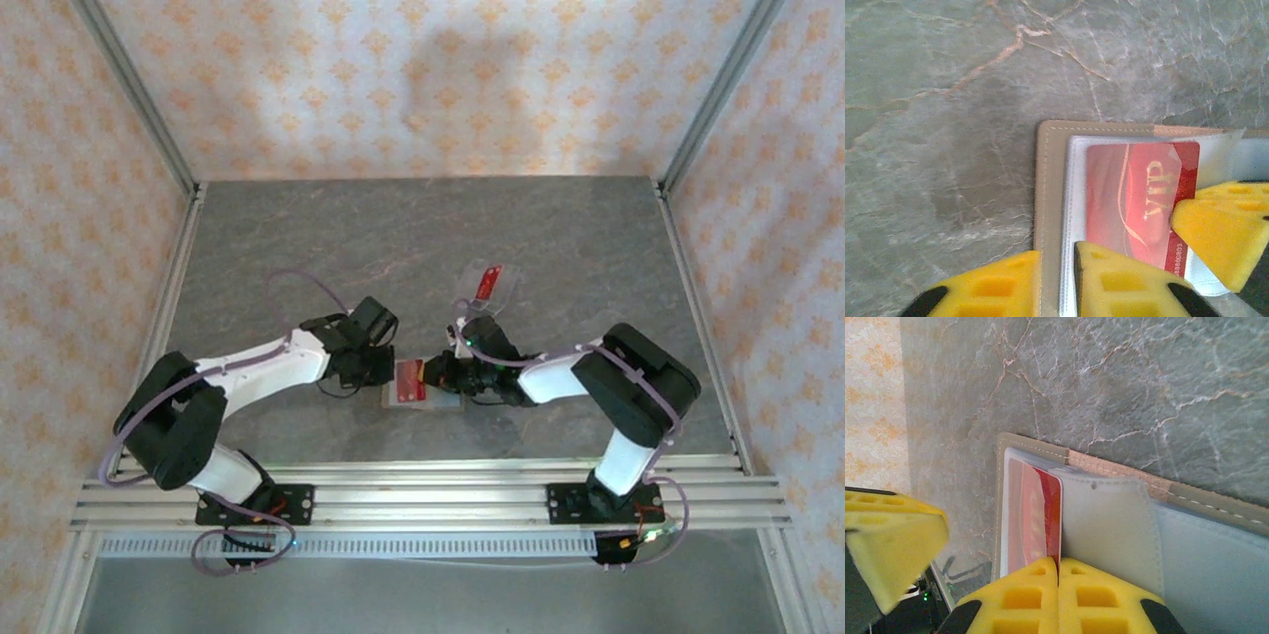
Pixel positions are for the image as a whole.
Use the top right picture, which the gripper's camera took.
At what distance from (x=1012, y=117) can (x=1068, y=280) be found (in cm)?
8.8

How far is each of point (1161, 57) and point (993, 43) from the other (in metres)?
0.080

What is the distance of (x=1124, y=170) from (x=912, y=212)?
0.315 ft

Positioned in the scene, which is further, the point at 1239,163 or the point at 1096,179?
the point at 1239,163

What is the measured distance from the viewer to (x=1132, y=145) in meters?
0.120

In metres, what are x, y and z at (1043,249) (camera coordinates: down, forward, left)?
(0.046, 0.131, 0.005)

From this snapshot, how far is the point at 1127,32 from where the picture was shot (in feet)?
0.392

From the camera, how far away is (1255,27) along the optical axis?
13.6cm

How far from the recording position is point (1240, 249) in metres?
0.101

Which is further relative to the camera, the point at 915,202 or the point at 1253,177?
the point at 1253,177

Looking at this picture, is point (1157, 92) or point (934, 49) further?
point (1157, 92)

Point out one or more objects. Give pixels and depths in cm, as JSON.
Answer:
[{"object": "holder", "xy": [1047, 198], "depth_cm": 12.6}, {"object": "red card", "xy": [1137, 198], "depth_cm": 12.5}]

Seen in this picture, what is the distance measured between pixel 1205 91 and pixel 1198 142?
32 mm

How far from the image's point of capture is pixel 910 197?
110mm

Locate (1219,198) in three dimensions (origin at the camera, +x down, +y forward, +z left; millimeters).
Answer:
(18, 122, -78)

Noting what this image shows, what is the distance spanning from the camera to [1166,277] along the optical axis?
0.066 meters

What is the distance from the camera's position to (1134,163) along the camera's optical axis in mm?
121

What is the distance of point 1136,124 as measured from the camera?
128 mm
